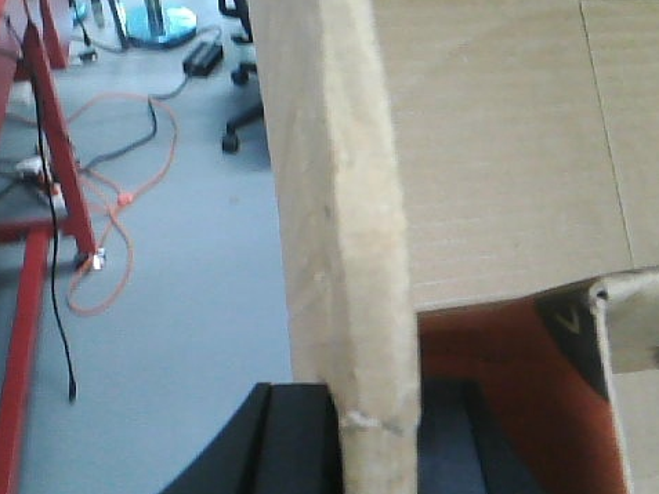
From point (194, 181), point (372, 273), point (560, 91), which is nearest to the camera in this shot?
point (372, 273)

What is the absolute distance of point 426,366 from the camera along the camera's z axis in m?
0.219

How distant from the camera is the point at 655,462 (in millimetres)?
288

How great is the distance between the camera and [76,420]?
4.292ft

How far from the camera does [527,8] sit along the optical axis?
0.993 ft

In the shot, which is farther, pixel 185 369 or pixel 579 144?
pixel 185 369

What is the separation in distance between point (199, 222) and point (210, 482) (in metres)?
1.574

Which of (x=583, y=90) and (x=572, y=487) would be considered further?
(x=583, y=90)

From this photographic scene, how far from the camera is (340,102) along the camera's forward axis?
0.292 ft

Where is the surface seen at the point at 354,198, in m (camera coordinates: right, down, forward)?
(0.003, -0.006, 0.086)

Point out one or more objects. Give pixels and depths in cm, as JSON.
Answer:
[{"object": "orange-red printed panel", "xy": [522, 398], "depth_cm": 17.3}]

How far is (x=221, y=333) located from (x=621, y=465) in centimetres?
132.7

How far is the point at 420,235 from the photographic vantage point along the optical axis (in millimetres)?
303

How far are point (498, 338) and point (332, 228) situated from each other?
10.5 centimetres

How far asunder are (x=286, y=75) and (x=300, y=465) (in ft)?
0.225

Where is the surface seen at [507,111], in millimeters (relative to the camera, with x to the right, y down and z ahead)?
(78, -60, 295)

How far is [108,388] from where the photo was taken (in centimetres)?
135.2

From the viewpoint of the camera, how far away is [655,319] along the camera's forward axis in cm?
16.9
